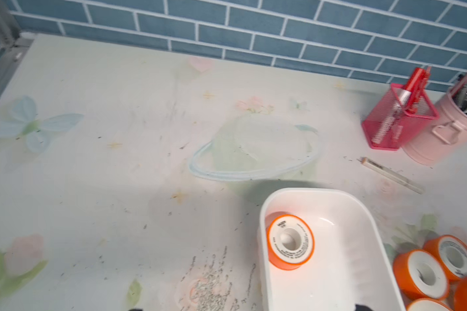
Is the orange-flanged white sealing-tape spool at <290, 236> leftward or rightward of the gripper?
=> right
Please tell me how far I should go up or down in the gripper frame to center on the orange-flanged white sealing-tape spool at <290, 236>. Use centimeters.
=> 12.6 down
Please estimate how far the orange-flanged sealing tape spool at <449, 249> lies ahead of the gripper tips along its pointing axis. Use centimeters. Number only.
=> 22.5
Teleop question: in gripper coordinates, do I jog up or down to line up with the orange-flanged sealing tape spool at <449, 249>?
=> down
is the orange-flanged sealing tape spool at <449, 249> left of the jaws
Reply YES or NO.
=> NO
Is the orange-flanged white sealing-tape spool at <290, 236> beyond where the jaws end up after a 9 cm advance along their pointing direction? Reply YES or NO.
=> YES
